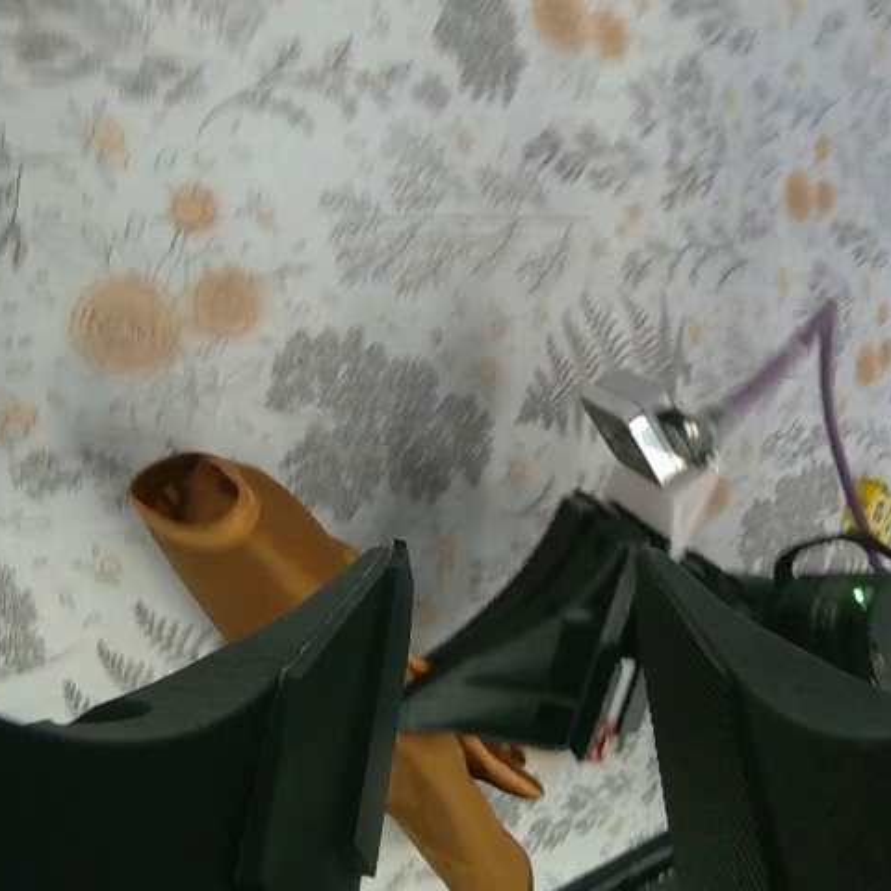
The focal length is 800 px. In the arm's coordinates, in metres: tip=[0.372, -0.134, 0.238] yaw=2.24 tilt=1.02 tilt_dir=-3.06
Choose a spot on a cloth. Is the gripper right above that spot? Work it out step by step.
Cloth: at (277, 232)
Spot straight below the gripper: (140, 464)
Error right in the image: about 0.058 m
Error up in the image: about 0.097 m
Image right, in the arm's axes = (cos(yaw), sin(yaw)) = (cos(2.24), sin(2.24)) = (-0.620, 0.784)
Image up, in the arm's axes = (-sin(yaw), cos(yaw)) = (-0.784, -0.620)
Move = error right * image right + error up * image up = 0.058 * (-0.620, 0.784) + 0.097 * (-0.784, -0.620) = (-0.112, -0.015) m
New position = tip + move = (0.372, -0.134) + (-0.112, -0.015) = (0.260, -0.149) m
Length of the move = sqrt((-0.112)^2 + (-0.015)^2) = 0.113 m
Lined up (within 0.02 m)? 0.113 >= 0.02, so no
